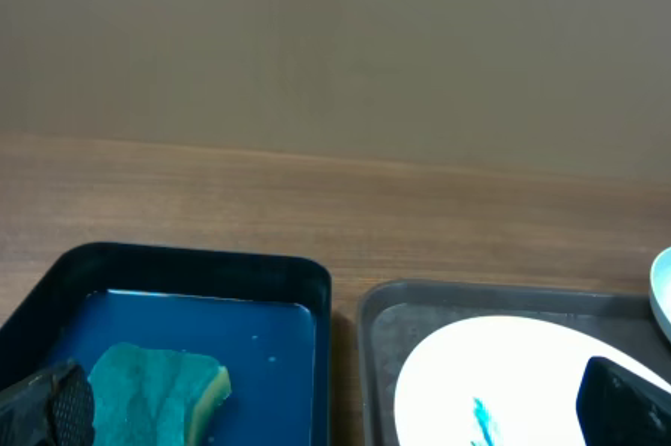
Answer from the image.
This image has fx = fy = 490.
1. Does the end effector have to travel left to line up with the tray at <406, 308>?
1: Yes 2: No
2
2. How far must the jaws travel forward to reach the level of the tray at <406, 308>?
1: 49.7 cm 2: 34.0 cm 3: 23.3 cm
3
3. Euclidean distance, fingertips → the sponge?
1: 19.1 cm 2: 2.1 cm 3: 9.2 cm 4: 4.4 cm
1
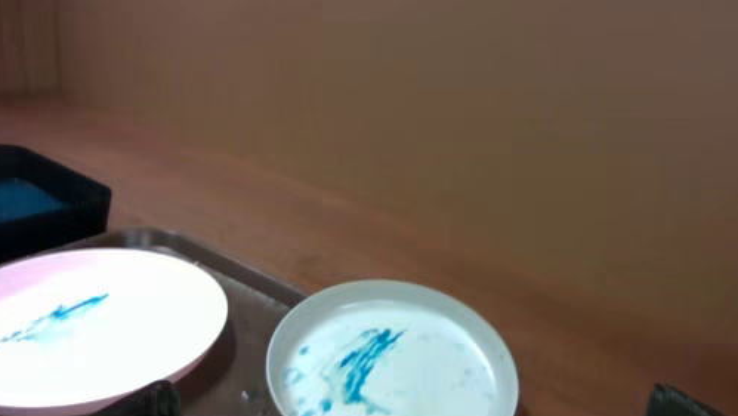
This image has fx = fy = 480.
4. Does the end effector have to travel left to line up with the tray at <225, 394>?
1: No 2: Yes
2
5. How far must the jaws travel forward to reach the level of the tray at <225, 394>?
1: 17.9 cm 2: 8.6 cm
1
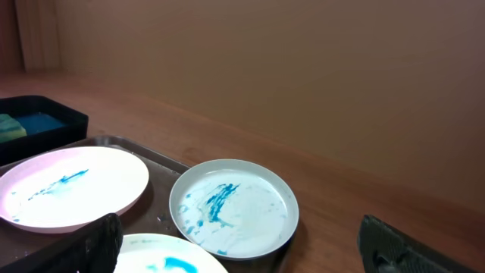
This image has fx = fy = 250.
6. Does the end effector have to travel left to line up with the tray at <147, 218>?
1: No 2: Yes
2
7. How far must the jaws travel forward to reach the level of the tray at <147, 218>?
1: 39.4 cm 2: 18.1 cm
2
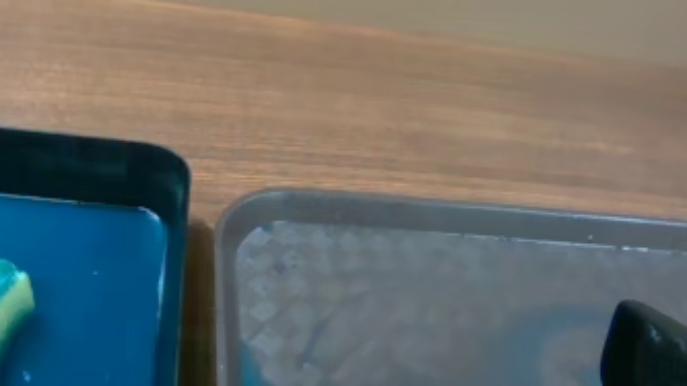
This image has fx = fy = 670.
8. Does the end effector have to travel left to line up with the tray at <415, 310>?
1: Yes 2: No
2
9. How far must the jaws travel forward to reach the level of the tray at <415, 310>?
1: 40.1 cm 2: 187.4 cm 3: 18.5 cm 4: 86.7 cm
3
